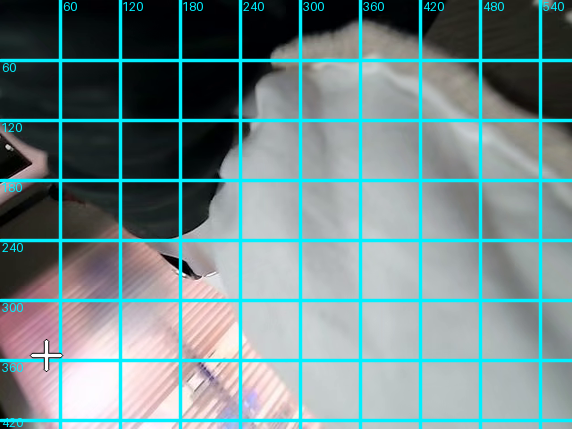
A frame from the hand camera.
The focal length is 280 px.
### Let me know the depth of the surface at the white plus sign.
I'd say 41.3 in.

